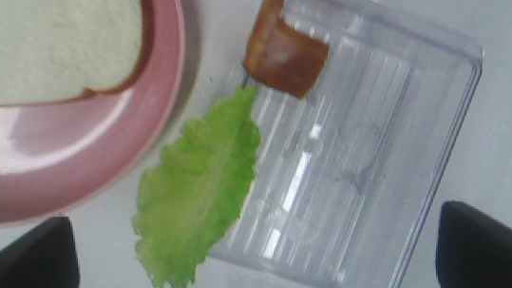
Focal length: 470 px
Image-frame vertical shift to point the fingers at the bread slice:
up
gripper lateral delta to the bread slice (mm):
left 109
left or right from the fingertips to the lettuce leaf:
left
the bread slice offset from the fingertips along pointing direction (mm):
165
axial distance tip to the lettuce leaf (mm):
110
